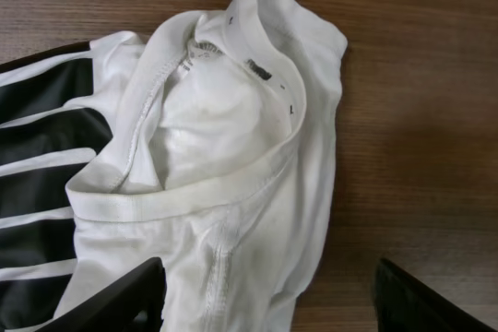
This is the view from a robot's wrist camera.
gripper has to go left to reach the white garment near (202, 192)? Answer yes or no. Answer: yes
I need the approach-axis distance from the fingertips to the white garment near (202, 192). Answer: About 0.071 metres along the axis.
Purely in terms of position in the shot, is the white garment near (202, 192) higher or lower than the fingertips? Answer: The white garment near (202, 192) is higher in the shot.
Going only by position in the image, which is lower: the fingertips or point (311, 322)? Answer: Point (311, 322) is lower in the image.
